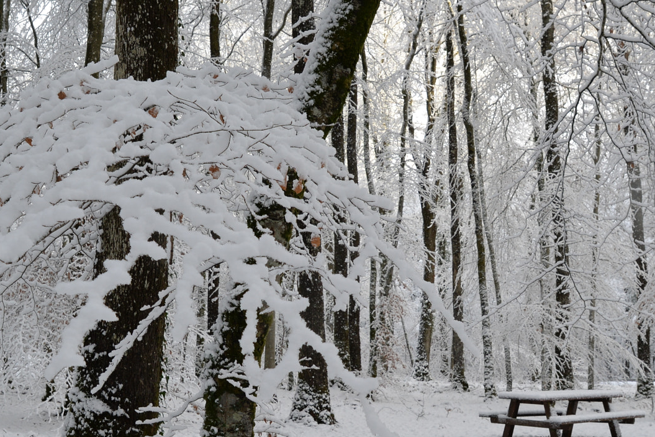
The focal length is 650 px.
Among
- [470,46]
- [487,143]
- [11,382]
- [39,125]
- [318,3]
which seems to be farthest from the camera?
[470,46]

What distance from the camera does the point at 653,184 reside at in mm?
5010

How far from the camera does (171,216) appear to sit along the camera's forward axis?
101 inches

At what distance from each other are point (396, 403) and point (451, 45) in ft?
26.6

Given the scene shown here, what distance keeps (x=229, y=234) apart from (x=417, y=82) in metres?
14.5

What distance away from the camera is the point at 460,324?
81.5 inches

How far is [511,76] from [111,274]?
9.77m

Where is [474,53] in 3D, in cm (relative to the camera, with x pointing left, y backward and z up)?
(-312, -1460, 355)

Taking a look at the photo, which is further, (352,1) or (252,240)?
(352,1)

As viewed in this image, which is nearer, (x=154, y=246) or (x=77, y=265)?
(x=154, y=246)

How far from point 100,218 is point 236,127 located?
132 centimetres

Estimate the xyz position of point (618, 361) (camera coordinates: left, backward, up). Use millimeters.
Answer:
(-6488, -15030, -3254)

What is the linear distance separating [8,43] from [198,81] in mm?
10818

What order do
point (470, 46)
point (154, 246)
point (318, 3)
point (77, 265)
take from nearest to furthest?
point (154, 246)
point (77, 265)
point (318, 3)
point (470, 46)

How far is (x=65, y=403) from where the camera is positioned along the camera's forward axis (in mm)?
7000

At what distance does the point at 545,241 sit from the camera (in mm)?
9130

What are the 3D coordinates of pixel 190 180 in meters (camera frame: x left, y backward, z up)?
(0.42, -1.95, 0.11)

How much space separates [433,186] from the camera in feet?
53.3

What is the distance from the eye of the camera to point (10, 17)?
12538 millimetres

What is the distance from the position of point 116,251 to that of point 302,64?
1.90 metres

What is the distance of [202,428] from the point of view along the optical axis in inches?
147

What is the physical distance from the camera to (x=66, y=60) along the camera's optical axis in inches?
397

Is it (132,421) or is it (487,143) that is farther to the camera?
(487,143)
